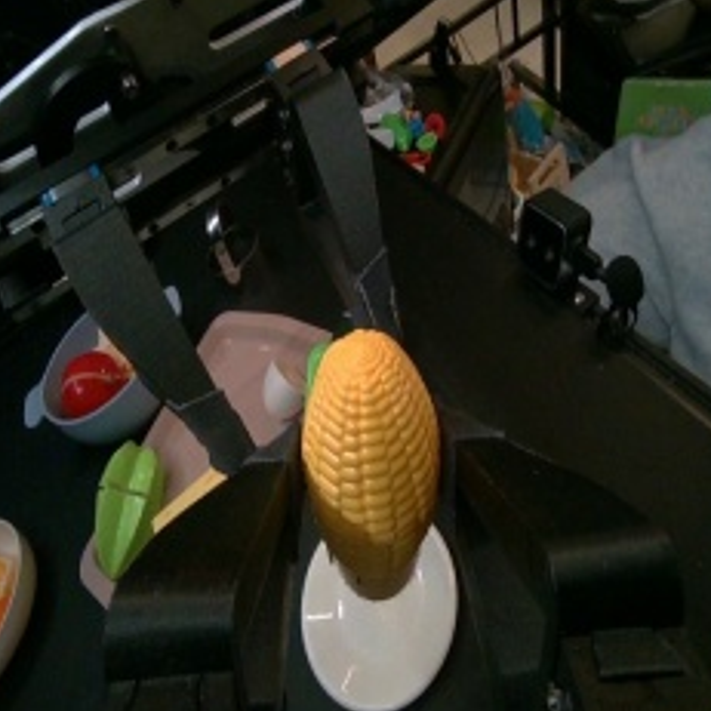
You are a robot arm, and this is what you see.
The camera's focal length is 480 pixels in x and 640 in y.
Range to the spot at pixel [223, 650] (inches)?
It's roughly 2.7 inches from the lens.
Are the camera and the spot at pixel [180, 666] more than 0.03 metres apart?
yes
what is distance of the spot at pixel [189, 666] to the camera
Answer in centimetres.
About 6.9 centimetres.
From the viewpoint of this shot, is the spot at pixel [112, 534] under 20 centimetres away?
no
